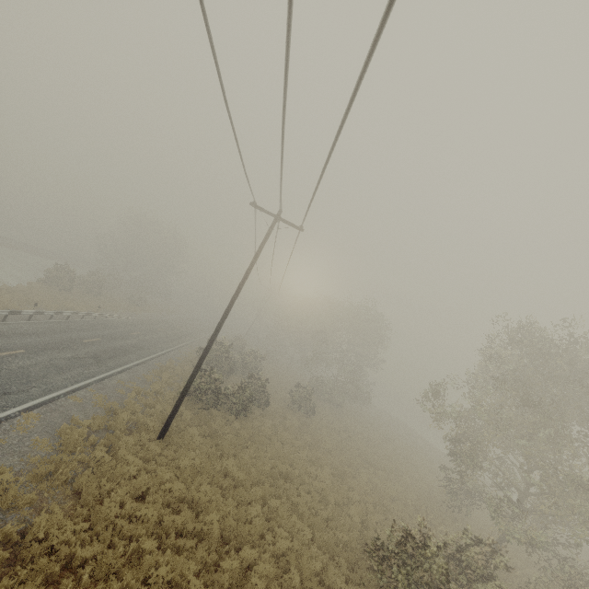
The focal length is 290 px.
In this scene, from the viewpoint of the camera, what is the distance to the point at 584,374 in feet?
46.6

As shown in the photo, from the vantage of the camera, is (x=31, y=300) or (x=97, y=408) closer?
(x=97, y=408)

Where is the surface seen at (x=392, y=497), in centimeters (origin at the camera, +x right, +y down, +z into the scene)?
(624, 1291, 1873)

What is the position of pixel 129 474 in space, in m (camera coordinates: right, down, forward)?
(-5.85, 6.37, 10.43)

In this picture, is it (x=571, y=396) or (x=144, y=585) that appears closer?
(x=144, y=585)

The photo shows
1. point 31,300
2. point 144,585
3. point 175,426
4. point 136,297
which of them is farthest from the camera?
point 136,297

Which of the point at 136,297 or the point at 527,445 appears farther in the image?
the point at 136,297

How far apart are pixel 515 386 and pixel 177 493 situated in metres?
16.5

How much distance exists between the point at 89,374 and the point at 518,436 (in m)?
23.9

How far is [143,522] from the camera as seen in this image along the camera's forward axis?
9.20 metres

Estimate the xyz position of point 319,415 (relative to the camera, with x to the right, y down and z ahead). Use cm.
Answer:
(271, 1297, 3156)

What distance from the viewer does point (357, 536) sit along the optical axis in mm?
12891

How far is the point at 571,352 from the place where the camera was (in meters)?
15.3

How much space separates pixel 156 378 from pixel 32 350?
7104 millimetres

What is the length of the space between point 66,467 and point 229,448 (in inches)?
282

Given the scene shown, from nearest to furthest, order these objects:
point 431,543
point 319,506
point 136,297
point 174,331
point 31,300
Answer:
1. point 431,543
2. point 319,506
3. point 31,300
4. point 174,331
5. point 136,297

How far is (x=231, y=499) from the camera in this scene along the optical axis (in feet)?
37.8

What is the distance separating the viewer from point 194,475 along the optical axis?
11.7 metres

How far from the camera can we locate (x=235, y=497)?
39.2ft

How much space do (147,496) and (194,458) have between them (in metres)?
3.88

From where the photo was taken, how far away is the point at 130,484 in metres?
9.88

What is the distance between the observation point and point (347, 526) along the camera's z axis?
12.6 m
